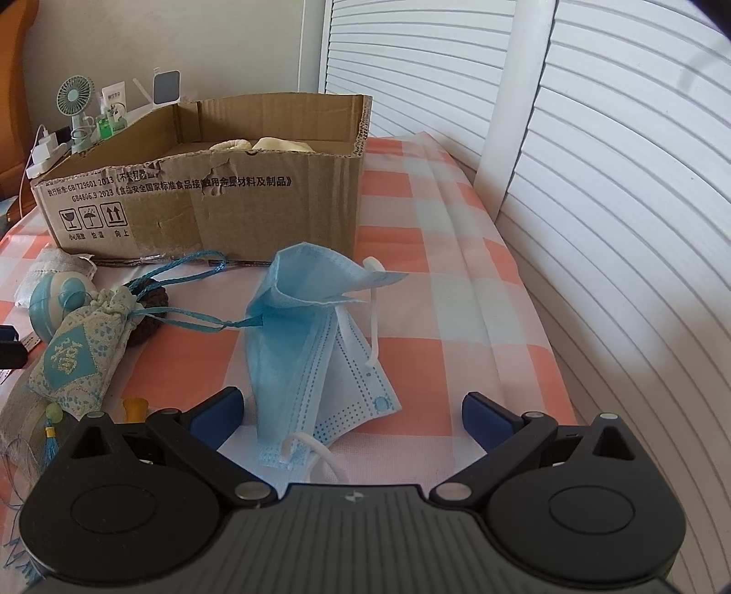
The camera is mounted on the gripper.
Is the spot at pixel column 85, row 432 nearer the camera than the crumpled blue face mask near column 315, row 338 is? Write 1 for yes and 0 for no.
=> 1
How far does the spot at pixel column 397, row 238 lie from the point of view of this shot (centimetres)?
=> 24.9 centimetres.
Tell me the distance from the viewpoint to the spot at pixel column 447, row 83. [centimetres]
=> 39.6 centimetres.
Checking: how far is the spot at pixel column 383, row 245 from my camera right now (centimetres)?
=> 24.1 centimetres.
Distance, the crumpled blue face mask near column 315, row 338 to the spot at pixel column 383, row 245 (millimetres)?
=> 128 millimetres.
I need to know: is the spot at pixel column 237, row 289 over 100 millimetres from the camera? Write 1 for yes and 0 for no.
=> 1
